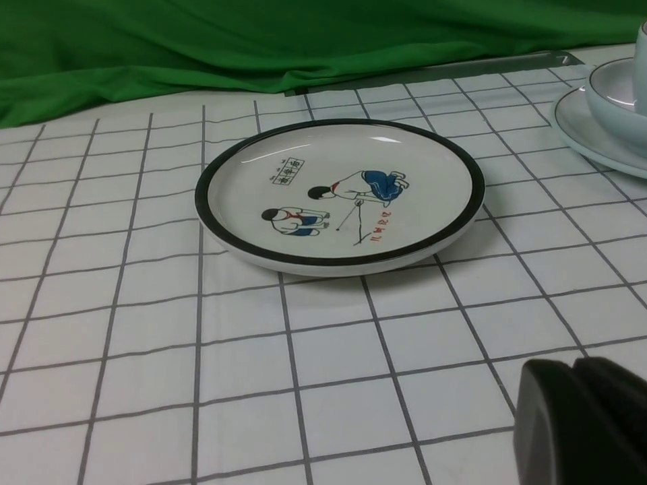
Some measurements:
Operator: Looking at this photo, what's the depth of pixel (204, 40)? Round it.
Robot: About 58 centimetres
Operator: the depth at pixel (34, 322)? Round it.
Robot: About 35 centimetres
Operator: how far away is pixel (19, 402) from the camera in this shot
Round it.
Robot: About 30 centimetres
